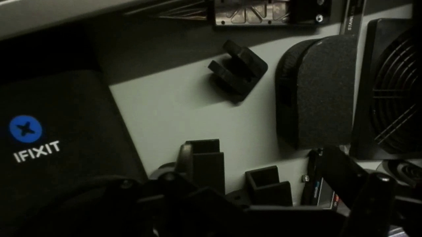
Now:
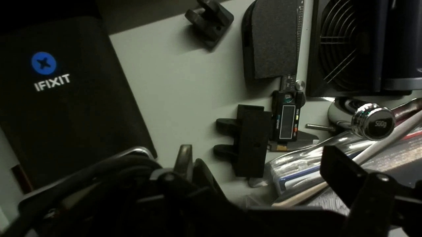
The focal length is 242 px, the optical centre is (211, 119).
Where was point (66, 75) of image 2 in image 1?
[55, 143]
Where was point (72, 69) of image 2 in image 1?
[63, 135]
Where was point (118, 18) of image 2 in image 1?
[122, 65]
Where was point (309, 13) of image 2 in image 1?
[359, 61]
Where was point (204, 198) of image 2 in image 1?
on the gripper
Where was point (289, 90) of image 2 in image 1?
hidden
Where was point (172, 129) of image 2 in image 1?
hidden
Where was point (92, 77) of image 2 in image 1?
[88, 144]
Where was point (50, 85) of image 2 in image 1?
[35, 155]
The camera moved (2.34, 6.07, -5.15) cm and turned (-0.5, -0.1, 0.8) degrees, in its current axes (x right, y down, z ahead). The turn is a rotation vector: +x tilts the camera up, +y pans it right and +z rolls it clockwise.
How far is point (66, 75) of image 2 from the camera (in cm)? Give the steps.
Same point in image 1: (55, 143)
Lens distortion: small
With the camera's turn undone = (55, 143) rotated by (0.5, 0.1, -0.8) degrees = (56, 143)
Shift in y = 143 − 75 = 68 px
Pixels from centre = 143 − 119 = 24 px
Depth = (focal length × move down − pixels from centre × move ahead) / shift = (242 × 6.07 − 24 × (-5.15)) / 68 = (1468.94 − (-123.6)) / 68 = 1592.54 / 68 = 23.4 cm
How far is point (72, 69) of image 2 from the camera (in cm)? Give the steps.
Same point in image 1: (63, 135)
Lens distortion: small
With the camera's turn undone = (63, 135) rotated by (0.5, 0.1, -0.8) degrees = (64, 135)
Shift in y = 135 − 69 = 66 px
Pixels from centre = 135 − 119 = 16 px
Depth = (focal length × move down − pixels from centre × move ahead) / shift = (242 × 6.07 − 16 × (-5.15)) / 66 = (1468.94 − (-82.4)) / 66 = 1551.34 / 66 = 23.5 cm
